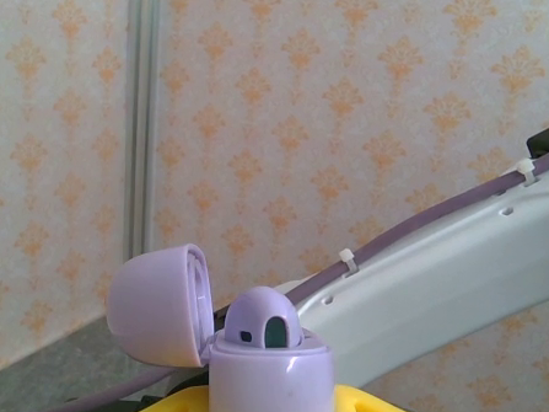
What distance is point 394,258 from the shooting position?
0.770 ft

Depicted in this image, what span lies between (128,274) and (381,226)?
64.4 centimetres

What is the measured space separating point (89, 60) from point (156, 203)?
0.259 m

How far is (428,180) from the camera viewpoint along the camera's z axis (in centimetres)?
66.0

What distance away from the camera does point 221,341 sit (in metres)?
0.075

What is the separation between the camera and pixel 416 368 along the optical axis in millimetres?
710

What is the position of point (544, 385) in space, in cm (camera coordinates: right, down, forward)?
(36.5, 24.2, 64.0)

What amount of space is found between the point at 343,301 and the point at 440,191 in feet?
1.547

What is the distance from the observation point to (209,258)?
2.728 feet

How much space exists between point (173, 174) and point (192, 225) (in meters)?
0.094

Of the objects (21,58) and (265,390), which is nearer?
(265,390)

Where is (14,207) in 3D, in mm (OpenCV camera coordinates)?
(-354, 2, 647)

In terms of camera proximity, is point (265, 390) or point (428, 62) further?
point (428, 62)

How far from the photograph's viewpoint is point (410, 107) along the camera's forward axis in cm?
65.4

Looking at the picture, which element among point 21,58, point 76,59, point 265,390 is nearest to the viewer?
point 265,390

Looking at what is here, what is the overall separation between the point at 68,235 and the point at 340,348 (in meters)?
0.627

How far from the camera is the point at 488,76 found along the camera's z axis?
2.007 ft

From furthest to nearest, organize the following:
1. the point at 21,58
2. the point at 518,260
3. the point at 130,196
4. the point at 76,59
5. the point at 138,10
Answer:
the point at 130,196 > the point at 138,10 > the point at 76,59 > the point at 21,58 > the point at 518,260

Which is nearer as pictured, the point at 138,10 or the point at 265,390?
the point at 265,390

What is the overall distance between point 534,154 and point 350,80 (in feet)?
1.424

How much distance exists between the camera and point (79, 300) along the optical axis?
2.602ft

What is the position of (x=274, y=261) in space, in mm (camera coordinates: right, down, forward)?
(0, 90, 779)

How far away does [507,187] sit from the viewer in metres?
0.241
